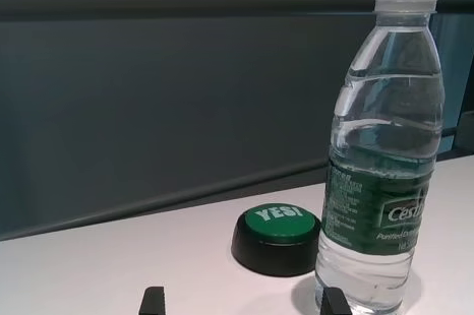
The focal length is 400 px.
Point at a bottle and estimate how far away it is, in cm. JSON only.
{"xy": [387, 125], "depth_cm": 21.7}
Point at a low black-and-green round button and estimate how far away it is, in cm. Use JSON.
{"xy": [277, 234], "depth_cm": 33.8}
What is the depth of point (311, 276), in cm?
34.0
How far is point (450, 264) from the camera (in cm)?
35.6
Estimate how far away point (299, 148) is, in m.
1.115
